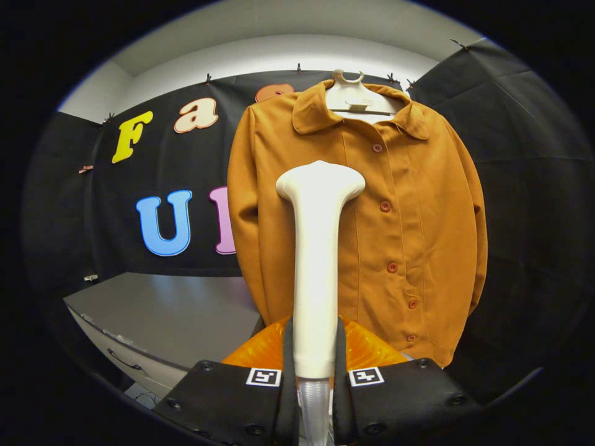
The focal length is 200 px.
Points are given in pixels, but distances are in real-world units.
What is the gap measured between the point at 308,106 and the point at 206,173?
0.653 m

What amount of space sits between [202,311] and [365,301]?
0.250 metres

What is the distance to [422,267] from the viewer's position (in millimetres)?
251

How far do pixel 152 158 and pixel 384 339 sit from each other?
43.73 inches

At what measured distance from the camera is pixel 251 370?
62 mm

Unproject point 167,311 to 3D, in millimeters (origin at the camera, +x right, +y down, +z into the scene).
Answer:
(-225, 164, 257)

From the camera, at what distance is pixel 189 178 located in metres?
0.770

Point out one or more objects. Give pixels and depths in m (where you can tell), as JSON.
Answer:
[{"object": "mustard-brown shirt", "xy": [406, 211], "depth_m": 0.258}, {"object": "pale hanger", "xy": [356, 95]}]

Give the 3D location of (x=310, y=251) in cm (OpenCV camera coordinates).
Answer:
(0.9, 2.3, 13.9)

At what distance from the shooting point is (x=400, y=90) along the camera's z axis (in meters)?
0.841

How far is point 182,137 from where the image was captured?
0.752m

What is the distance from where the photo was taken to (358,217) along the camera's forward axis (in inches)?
10.41

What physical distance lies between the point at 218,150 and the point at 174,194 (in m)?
0.288

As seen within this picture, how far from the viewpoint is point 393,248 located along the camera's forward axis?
0.839ft

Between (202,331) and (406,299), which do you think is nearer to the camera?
(202,331)

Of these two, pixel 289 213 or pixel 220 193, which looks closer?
pixel 289 213

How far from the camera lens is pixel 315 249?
0.458ft

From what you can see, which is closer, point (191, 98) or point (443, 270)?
point (443, 270)
